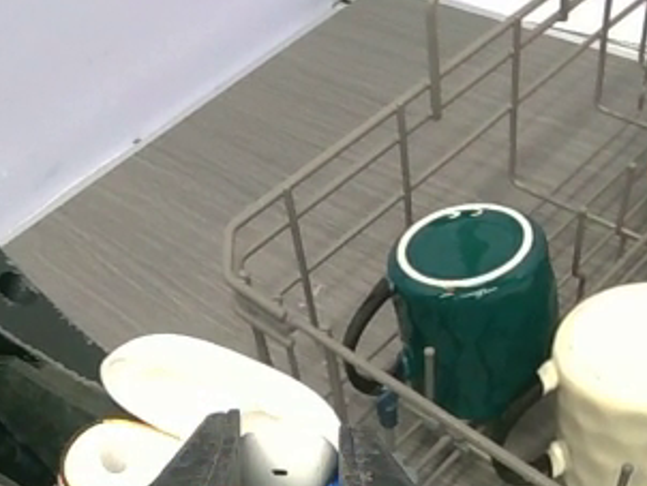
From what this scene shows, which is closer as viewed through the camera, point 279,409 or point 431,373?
point 279,409

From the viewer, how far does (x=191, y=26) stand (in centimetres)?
83.0

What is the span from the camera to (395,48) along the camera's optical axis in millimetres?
804

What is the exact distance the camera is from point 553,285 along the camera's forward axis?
427 millimetres

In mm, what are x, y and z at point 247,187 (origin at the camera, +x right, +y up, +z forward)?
(-61, 43, 679)

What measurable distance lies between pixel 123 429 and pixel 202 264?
0.458m

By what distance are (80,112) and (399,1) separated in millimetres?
334

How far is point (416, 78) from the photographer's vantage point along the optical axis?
0.764m

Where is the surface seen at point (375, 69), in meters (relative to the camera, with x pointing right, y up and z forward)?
(0.047, 0.154, 0.781)

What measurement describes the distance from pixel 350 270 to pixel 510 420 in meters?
0.230

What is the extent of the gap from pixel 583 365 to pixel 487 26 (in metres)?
0.515

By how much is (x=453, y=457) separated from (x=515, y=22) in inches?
10.32

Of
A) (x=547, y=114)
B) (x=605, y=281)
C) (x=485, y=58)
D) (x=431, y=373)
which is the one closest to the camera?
(x=431, y=373)

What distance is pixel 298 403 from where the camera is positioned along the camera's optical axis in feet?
0.523

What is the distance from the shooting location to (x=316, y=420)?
0.514 feet

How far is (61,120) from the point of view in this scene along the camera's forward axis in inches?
29.75

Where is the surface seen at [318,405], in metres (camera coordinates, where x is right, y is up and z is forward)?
(-0.001, -0.031, 0.159)

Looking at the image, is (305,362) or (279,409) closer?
(279,409)

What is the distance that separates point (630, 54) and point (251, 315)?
494mm

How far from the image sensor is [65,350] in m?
0.180

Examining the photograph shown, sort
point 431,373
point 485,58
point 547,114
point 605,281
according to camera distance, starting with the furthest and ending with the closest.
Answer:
1. point 485,58
2. point 547,114
3. point 605,281
4. point 431,373

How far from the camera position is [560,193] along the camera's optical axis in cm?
62.6

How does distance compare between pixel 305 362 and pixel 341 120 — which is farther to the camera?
pixel 341 120
